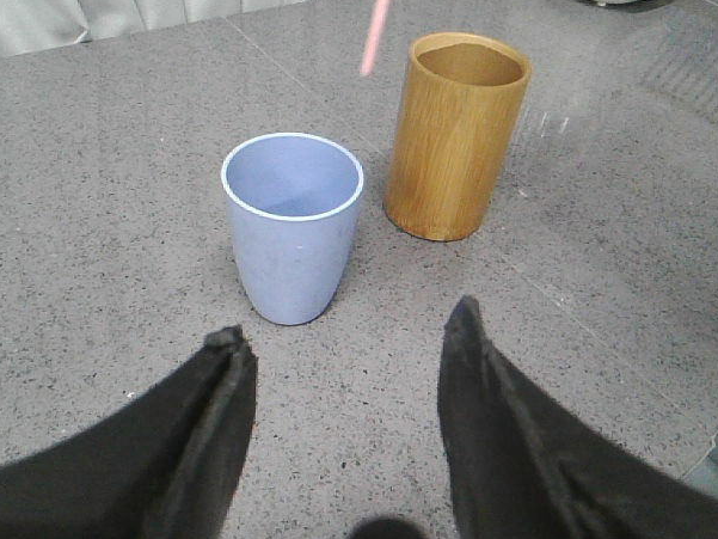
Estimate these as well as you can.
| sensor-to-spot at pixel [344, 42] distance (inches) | 26.3 |
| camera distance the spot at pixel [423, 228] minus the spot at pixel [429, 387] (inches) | 3.2 |
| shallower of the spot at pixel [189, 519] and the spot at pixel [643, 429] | spot at pixel [189, 519] |
